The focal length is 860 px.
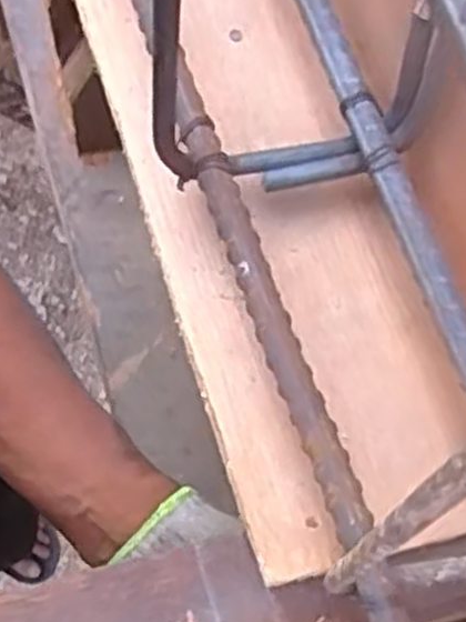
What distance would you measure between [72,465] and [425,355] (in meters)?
0.18

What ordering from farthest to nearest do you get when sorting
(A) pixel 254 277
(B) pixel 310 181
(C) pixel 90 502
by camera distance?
(C) pixel 90 502, (B) pixel 310 181, (A) pixel 254 277

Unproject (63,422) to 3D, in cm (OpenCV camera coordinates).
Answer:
(-8.4, 5.5, 41.6)

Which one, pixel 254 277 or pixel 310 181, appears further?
pixel 310 181

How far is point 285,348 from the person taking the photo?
10.92 inches

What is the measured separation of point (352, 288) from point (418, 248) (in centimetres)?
3.8

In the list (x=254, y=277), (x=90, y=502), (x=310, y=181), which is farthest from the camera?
(x=90, y=502)

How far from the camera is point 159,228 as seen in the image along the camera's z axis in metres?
0.33

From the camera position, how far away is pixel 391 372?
1.043ft

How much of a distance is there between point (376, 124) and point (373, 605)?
16.3 centimetres

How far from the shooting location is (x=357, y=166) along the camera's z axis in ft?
1.07

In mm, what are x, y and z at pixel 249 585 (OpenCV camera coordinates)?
(6, 98, 297)

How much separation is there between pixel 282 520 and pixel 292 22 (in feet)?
0.68

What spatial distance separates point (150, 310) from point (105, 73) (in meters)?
0.25

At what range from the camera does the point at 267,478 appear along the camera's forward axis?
0.29 meters

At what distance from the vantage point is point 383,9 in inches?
13.20

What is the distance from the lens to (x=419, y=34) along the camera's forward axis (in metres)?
0.28

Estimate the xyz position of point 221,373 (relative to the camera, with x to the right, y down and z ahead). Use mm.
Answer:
(-4, 23, 309)

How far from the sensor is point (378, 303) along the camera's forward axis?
0.33 metres

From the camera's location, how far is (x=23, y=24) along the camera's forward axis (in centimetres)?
68.0

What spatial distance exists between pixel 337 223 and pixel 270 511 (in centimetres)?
11.5
